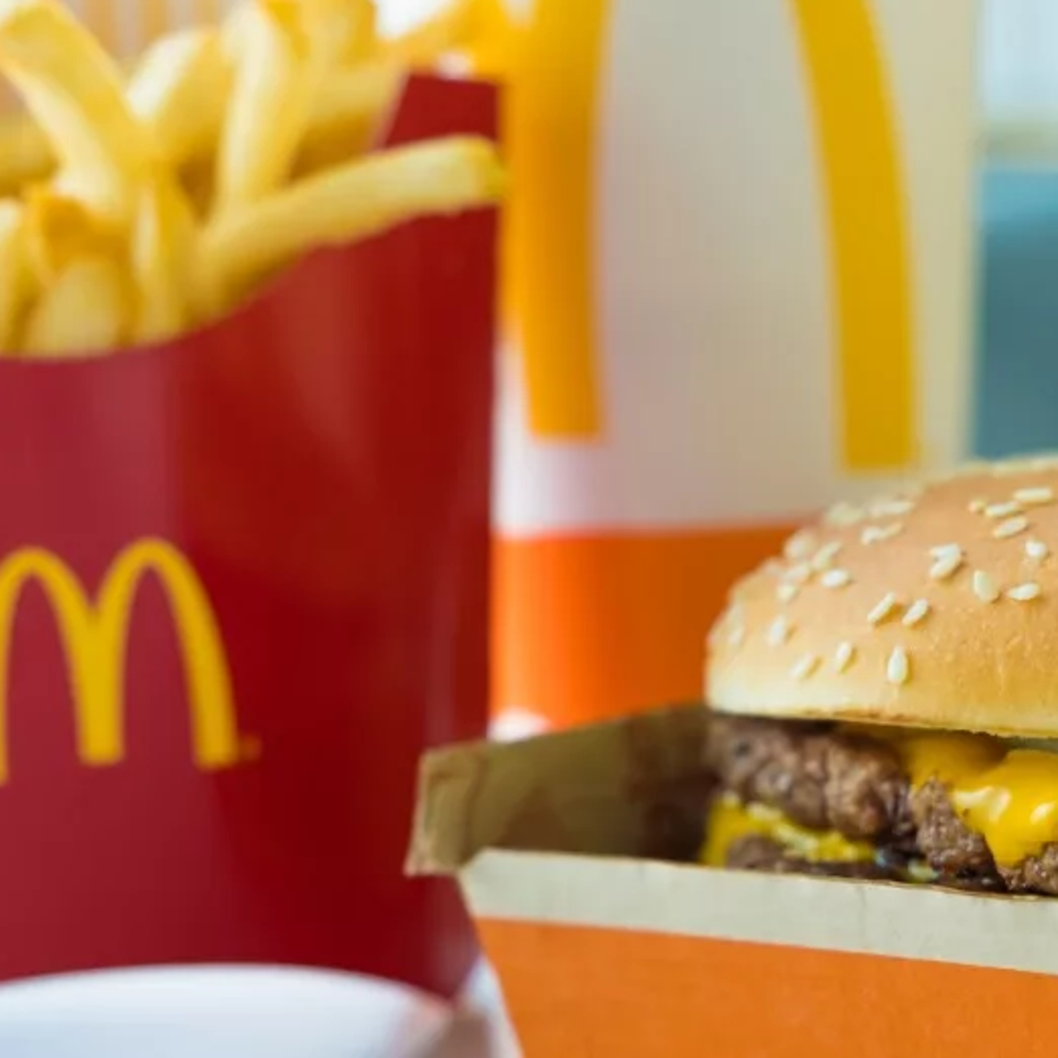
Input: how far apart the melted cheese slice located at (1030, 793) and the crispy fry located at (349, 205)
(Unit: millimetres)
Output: About 116mm, straight-line.
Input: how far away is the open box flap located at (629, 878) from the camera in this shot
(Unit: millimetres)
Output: It's about 324mm away.
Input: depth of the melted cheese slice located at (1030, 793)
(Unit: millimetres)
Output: That's 331mm.
